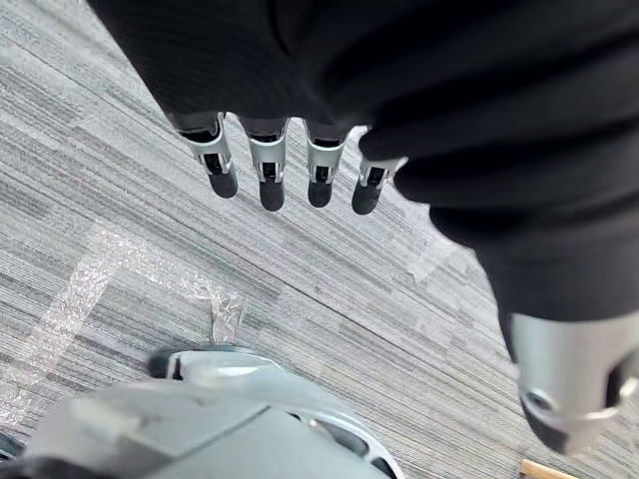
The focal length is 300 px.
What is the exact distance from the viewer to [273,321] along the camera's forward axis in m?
0.610

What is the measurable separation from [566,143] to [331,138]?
0.099 meters

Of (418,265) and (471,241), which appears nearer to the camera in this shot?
(471,241)

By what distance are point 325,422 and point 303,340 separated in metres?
0.433

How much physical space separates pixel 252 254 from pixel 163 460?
512mm

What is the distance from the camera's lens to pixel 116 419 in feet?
0.452

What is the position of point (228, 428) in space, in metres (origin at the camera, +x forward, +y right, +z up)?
(0.140, -0.046, -0.083)

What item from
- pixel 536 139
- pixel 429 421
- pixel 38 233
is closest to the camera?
pixel 536 139

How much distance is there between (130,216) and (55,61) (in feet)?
0.995

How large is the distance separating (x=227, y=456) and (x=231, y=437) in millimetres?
11

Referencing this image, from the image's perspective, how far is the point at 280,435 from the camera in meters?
0.145

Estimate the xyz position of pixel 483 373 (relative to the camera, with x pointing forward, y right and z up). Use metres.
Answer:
(0.810, 0.418, -0.333)

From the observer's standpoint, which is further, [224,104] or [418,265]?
[418,265]

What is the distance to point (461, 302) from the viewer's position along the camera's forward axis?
0.818 m

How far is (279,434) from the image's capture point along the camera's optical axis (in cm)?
14.5

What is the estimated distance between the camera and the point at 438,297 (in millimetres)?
788

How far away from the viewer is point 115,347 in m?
0.512

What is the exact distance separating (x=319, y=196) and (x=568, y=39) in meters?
0.155

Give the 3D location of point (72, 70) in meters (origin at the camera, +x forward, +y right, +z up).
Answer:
(0.535, -0.455, 0.320)

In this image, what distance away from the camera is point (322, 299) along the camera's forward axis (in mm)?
659

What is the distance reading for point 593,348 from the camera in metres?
0.065

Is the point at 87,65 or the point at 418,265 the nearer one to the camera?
the point at 87,65

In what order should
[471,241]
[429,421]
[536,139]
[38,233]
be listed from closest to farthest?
[536,139]
[471,241]
[38,233]
[429,421]
